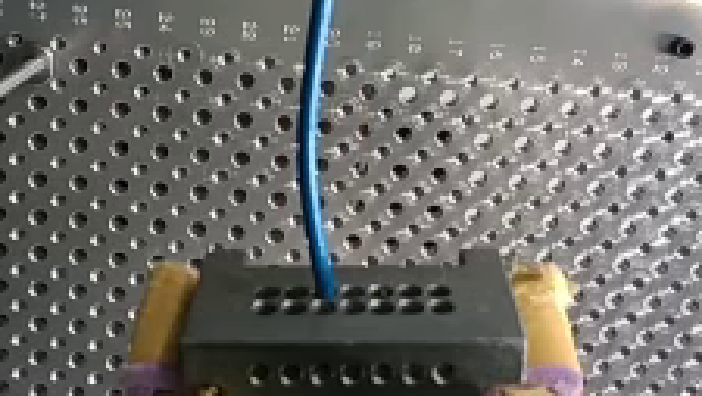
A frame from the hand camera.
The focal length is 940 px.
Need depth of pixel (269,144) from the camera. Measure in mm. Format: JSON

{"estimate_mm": 454}

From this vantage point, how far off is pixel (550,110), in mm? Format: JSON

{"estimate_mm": 457}

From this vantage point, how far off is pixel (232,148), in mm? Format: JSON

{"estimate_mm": 452}

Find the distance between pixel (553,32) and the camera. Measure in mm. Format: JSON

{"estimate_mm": 441}

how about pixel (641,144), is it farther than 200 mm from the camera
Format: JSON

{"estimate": true}

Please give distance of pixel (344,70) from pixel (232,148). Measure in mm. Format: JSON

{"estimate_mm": 66}

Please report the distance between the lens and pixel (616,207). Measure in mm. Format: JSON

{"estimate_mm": 479}

